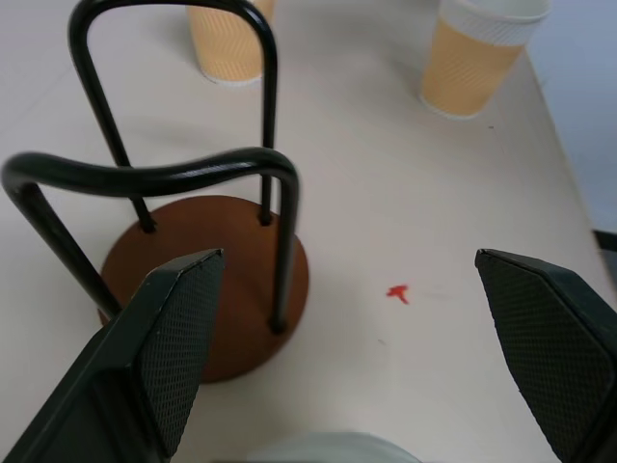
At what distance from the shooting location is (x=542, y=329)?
0.243 feet

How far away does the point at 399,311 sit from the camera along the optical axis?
0.197m

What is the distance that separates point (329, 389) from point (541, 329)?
116mm

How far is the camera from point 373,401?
169 millimetres

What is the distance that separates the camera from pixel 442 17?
0.845 ft

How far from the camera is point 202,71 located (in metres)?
0.295

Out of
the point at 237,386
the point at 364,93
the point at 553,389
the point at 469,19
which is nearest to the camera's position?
the point at 553,389

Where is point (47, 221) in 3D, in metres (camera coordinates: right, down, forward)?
(-0.071, -0.003, 0.102)

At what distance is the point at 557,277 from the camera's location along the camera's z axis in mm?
75

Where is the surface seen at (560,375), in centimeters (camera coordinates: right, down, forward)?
(4.6, 2.6, 6.9)

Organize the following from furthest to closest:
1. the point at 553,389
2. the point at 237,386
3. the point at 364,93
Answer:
the point at 364,93
the point at 237,386
the point at 553,389

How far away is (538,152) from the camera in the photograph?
28.8 centimetres

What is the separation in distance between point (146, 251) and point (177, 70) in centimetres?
16.8

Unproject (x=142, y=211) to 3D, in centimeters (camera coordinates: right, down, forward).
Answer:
(-8.8, -1.1, 20.1)

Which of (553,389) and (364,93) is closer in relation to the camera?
(553,389)

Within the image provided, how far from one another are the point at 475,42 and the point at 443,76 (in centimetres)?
3.5

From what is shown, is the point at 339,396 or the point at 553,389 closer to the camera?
the point at 553,389

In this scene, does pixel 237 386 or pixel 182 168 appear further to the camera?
pixel 237 386

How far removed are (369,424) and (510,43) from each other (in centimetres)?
24.7

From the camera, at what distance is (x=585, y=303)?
2.67 inches

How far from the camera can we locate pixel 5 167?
88 mm

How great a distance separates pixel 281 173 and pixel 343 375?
0.114 m
